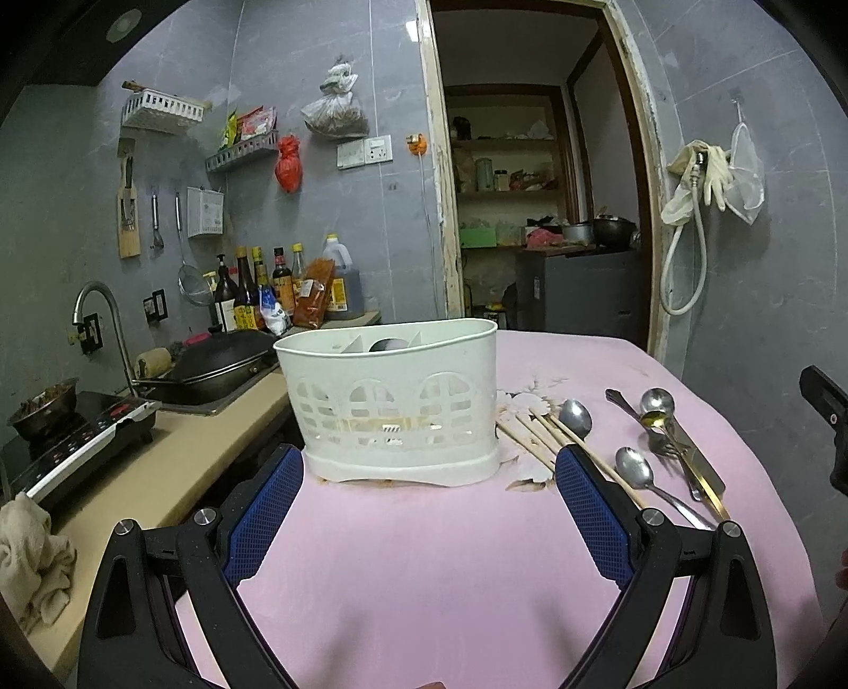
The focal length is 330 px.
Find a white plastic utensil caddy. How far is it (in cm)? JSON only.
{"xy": [411, 412], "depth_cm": 24.0}
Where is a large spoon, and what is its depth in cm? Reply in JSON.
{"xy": [631, 465], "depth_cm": 22.9}
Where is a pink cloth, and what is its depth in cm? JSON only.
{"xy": [469, 587], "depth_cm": 16.3}
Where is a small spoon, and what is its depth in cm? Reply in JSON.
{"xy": [575, 417], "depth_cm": 32.0}
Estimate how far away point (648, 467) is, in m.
0.224
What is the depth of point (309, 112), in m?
0.706
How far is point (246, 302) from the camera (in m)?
0.808
